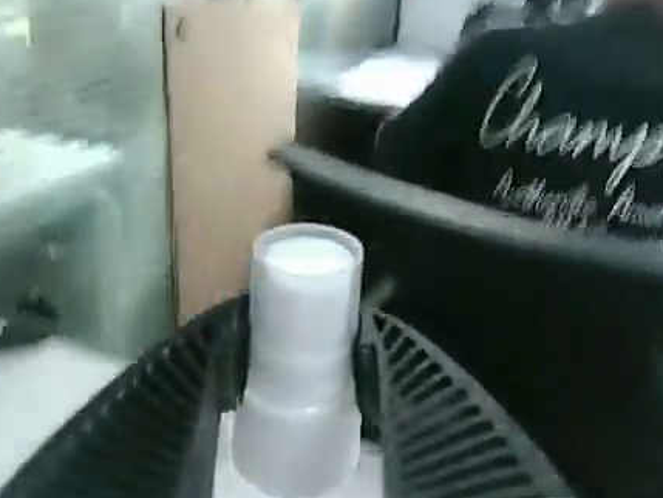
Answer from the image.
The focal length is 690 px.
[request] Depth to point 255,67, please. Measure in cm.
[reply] That's 133.3 centimetres.
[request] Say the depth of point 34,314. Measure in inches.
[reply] About 28.5 inches from the camera.
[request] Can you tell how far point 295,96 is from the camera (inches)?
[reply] Around 58.5 inches.
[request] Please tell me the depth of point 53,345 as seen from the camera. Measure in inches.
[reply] I'd estimate 27.9 inches.
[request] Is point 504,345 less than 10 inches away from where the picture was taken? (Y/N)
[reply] N
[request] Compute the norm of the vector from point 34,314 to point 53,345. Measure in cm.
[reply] 4.1 centimetres or so.
